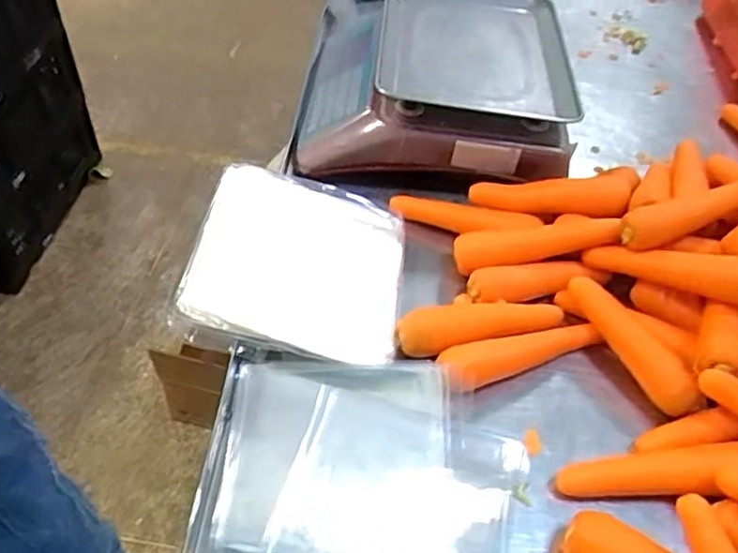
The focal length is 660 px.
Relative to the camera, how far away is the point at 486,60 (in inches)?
33.47

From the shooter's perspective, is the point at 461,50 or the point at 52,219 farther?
the point at 52,219

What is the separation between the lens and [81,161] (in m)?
2.009

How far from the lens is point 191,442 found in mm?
1520

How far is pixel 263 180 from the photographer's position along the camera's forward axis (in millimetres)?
724

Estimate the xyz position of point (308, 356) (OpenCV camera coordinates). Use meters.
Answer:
(-0.057, 0.075, 0.617)

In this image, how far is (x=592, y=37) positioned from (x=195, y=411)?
113.0cm

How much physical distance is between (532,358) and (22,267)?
1.652 meters

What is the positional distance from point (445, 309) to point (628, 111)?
22.51 inches

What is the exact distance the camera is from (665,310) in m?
0.703

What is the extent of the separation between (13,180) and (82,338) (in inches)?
17.72

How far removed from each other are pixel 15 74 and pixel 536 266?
61.05 inches

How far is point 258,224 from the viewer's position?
2.479 ft

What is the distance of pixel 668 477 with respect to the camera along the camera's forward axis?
0.560 metres

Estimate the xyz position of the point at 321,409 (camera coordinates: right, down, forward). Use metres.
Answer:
(-0.043, 0.119, 0.590)

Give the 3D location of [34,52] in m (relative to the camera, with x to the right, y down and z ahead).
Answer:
(-0.906, -0.608, 1.771)

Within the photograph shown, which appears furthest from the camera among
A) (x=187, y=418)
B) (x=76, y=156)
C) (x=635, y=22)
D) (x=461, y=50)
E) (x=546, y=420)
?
(x=76, y=156)

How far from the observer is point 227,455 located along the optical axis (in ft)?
1.828

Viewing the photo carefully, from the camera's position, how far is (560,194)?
75.1 cm

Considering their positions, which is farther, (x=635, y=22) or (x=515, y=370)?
(x=635, y=22)

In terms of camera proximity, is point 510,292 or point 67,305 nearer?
point 510,292

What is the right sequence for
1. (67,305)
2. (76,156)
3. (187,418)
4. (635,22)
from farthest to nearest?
(76,156), (67,305), (187,418), (635,22)

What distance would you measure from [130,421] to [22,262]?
24.43 inches
